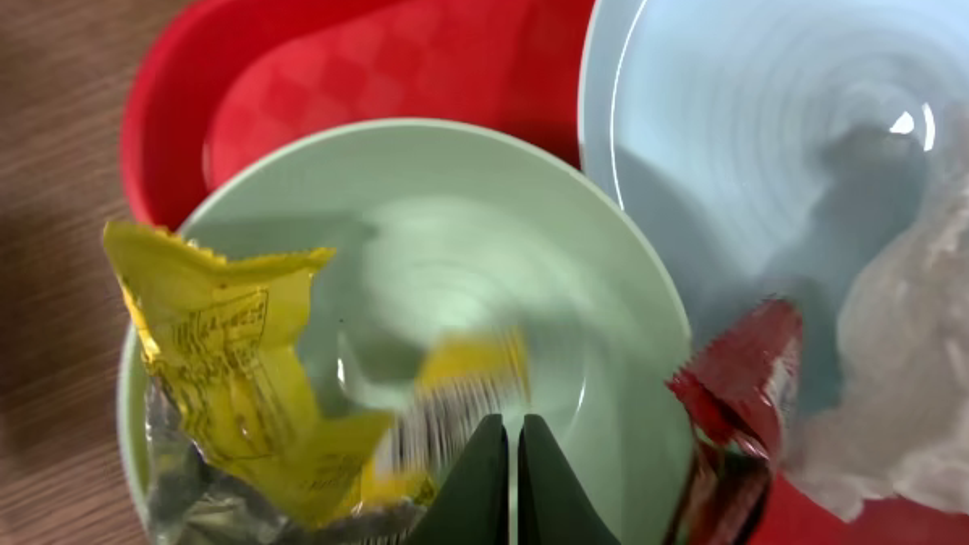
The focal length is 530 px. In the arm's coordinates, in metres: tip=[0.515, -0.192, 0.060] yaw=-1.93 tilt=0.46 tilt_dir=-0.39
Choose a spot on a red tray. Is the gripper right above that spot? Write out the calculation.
Red tray: pixel (317, 46)
Going straight down, the gripper lands at: (511, 390)
Offset right in the picture ≈ -0.057 m
Offset up in the picture ≈ 0.095 m
Picture right, in the arm's axes = (cos(yaw), sin(yaw)) = (cos(-1.93), sin(-1.93)) = (-0.352, -0.936)
Picture up, in the arm's axes = (-sin(yaw), cos(yaw)) = (0.936, -0.352)
Move = offset right × picture right + offset up × picture up = -0.057 × (-0.352, -0.936) + 0.095 × (0.936, -0.352) = (0.109, 0.020) m
New position = tip + move = (0.515, -0.192) + (0.109, 0.020) = (0.624, -0.172) m
Distance to move = √(0.109² + 0.020²) = 0.111 m
Lined up (within 0.02 m)? 0.111 ≥ 0.02, so no
